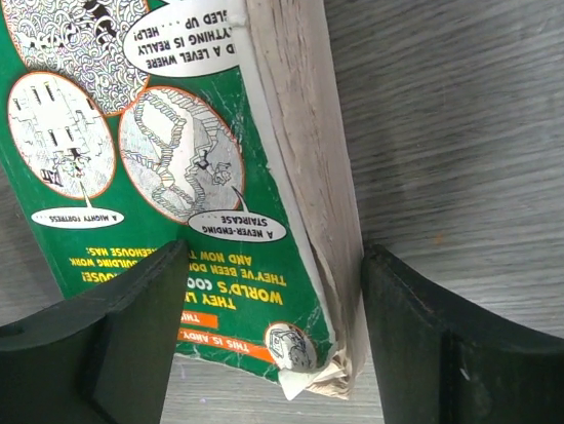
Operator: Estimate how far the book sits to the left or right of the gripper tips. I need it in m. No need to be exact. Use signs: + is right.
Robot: -0.04
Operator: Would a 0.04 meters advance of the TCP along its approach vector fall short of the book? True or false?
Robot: False.
